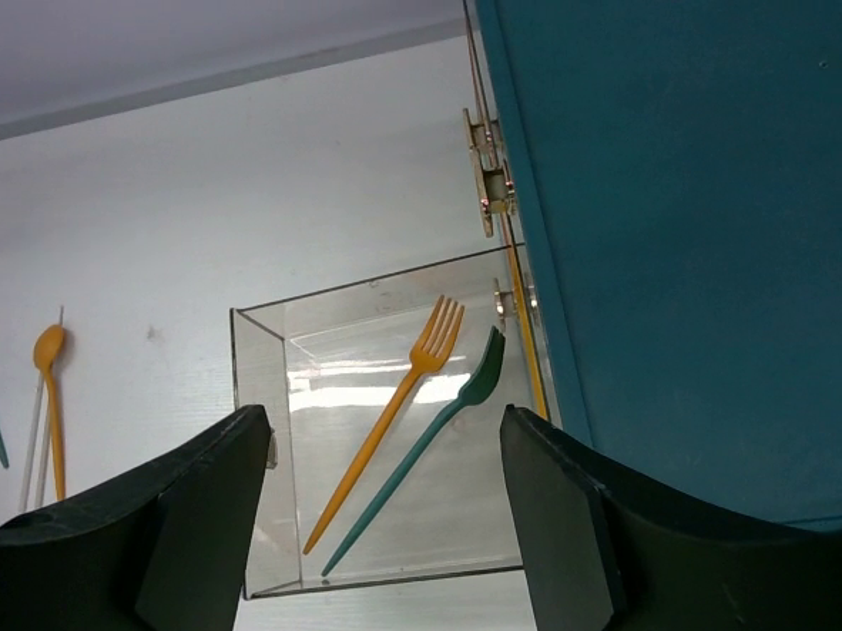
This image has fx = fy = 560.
1. how far to the orange fork located at (x=432, y=349) from the fingertips
Approximately 7.9 inches.
